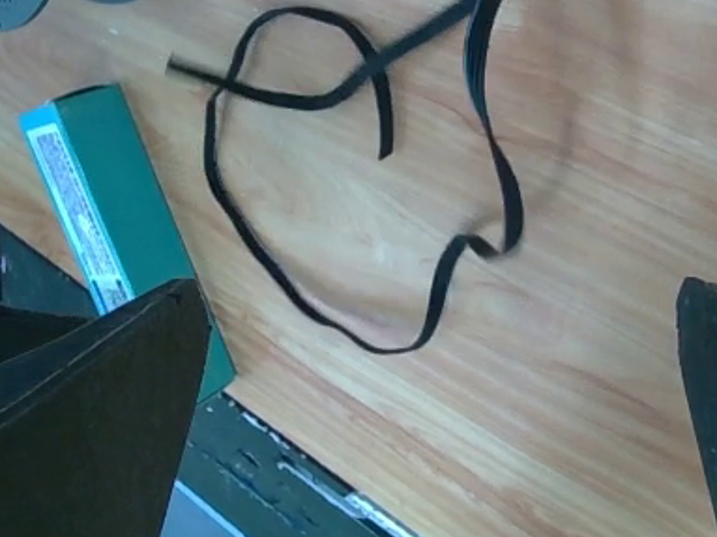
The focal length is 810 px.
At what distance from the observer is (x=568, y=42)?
0.259 m

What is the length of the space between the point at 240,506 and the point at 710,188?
16.27 inches

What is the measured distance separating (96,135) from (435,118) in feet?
0.697

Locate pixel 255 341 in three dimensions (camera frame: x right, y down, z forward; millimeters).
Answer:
(-57, 41, 473)

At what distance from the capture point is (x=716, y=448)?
12.4 centimetres

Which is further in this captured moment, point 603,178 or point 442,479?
point 442,479

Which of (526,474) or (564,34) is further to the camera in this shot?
(526,474)

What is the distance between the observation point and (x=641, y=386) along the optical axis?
0.303m

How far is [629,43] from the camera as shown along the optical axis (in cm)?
24.4

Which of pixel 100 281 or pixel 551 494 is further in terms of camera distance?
pixel 100 281

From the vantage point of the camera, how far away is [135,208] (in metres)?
0.456

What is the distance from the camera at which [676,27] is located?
232 mm

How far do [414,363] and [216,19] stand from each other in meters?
0.186

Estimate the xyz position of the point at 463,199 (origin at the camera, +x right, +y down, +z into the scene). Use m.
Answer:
(0.043, -0.028, 0.321)

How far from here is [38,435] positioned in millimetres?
95

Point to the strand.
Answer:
(508, 188)

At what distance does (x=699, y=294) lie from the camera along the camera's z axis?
132 mm

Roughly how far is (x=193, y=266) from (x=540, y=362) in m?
0.229
